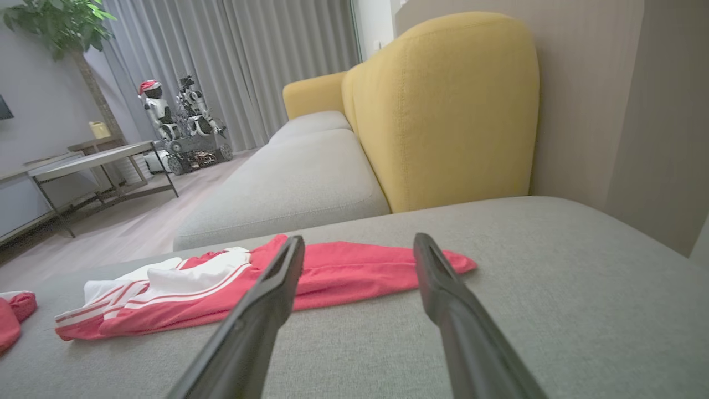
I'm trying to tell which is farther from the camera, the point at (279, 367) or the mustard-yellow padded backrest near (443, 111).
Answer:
The mustard-yellow padded backrest near (443, 111)
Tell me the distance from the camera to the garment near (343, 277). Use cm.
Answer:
30 centimeters
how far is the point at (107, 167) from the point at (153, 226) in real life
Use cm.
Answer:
151 centimeters
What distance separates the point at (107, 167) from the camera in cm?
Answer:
257 centimeters
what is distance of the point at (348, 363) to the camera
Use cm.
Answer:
23 centimeters
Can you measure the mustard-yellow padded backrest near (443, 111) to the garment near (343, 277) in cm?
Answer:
40 centimeters
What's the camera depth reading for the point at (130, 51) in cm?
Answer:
314 centimeters
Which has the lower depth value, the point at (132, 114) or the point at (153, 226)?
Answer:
The point at (153, 226)
